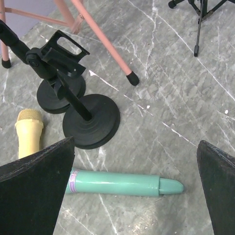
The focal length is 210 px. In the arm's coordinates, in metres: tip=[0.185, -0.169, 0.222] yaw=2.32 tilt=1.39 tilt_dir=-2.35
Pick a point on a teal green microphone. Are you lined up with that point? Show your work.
Teal green microphone: at (118, 182)
Where the gripper would land if it went straight down: (163, 190)
Offset right in the picture ≈ -0.068 m
Offset up in the picture ≈ 0.012 m
Picture right, in the arm's axes = (cos(yaw), sin(yaw)) = (cos(2.32), sin(2.32)) = (-0.681, 0.732)
Picture up, in the arm's axes = (-sin(yaw), cos(yaw)) = (-0.732, -0.681)
Move = offset right × picture right + offset up × picture up = -0.068 × (-0.681, 0.732) + 0.012 × (-0.732, -0.681) = (0.038, -0.058) m
Target = tip + move = (0.185, -0.169) + (0.038, -0.058) = (0.223, -0.227) m
Distance to move = √(0.038² + (-0.058)²) = 0.069 m
Lined up (within 0.02 m)? 0.069 ≥ 0.02, so no
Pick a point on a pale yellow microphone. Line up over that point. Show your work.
Pale yellow microphone: at (29, 134)
Where the gripper would land if it went straight down: (163, 190)
Offset right in the picture ≈ -0.245 m
Offset up in the picture ≈ 0.101 m
Picture right, in the arm's axes = (cos(yaw), sin(yaw)) = (cos(2.32), sin(2.32)) = (-0.681, 0.732)
Picture up, in the arm's axes = (-sin(yaw), cos(yaw)) = (-0.732, -0.681)
Move = offset right × picture right + offset up × picture up = -0.245 × (-0.681, 0.732) + 0.101 × (-0.732, -0.681) = (0.093, -0.248) m
Target = tip + move = (0.185, -0.169) + (0.093, -0.248) = (0.278, -0.417) m
Distance to move = √(0.093² + (-0.248)²) = 0.265 m
Lined up before moving (within 0.02 m)? 0.265 ≥ 0.02, so no
